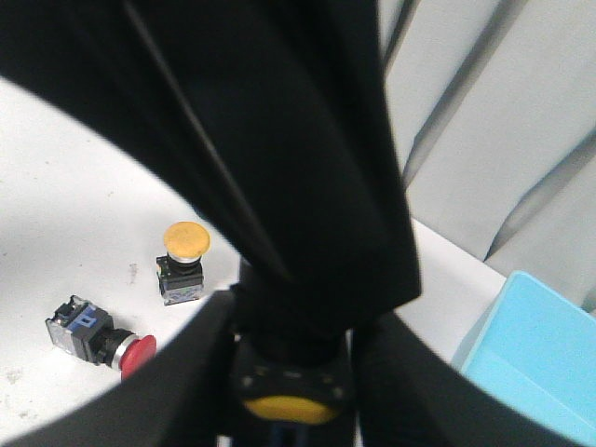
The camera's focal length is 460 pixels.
### Drag the red button at (x=142, y=349) horizontally toward the nearest side edge of the frame. Which of its sides is at the back, right or left?
right

### Viewed upside down, would the yellow button at (x=187, y=241) look lower in the photo than the red button at (x=142, y=349)?
yes

### Which half of the frame is the worse place to drop a tool that must not touch the red button at (x=142, y=349), left or right?
left

